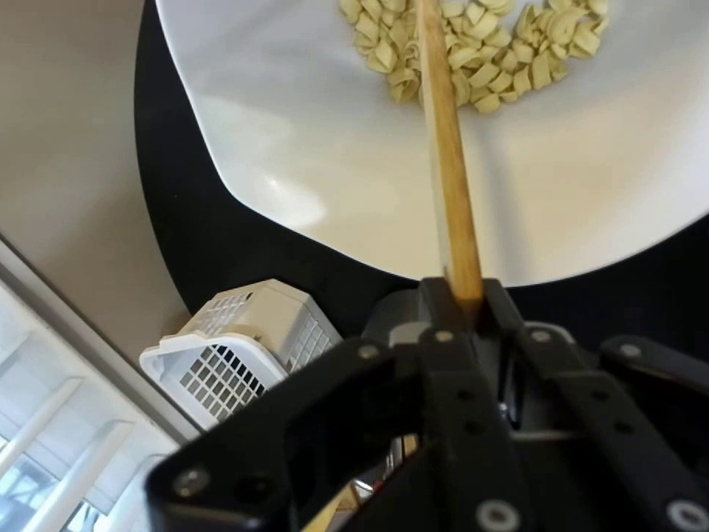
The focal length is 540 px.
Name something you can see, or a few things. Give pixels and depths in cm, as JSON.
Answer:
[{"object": "white bowl", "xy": [341, 178], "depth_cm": 36.0}, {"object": "wooden spoon", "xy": [450, 170], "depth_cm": 17.3}]

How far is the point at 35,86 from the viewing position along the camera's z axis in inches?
25.36

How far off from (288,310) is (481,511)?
52.3cm

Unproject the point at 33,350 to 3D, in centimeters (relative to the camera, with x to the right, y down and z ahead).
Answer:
(-37.0, 9.8, 63.4)

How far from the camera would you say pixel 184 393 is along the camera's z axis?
650 millimetres

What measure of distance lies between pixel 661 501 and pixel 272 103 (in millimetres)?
307

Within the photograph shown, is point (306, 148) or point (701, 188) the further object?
point (306, 148)

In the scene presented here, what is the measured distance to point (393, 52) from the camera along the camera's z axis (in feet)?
1.21

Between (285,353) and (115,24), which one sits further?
(115,24)

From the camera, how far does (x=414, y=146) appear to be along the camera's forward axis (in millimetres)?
385

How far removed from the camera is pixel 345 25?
0.36 m

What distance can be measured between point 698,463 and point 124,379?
687mm

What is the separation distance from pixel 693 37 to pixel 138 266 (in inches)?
25.02

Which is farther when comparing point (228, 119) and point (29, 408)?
point (29, 408)

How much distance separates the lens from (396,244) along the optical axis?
0.35m

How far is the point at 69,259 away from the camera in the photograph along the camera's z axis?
0.66 m

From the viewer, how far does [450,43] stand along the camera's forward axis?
1.166 feet

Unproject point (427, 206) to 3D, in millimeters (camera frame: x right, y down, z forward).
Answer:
(50, -41, 369)
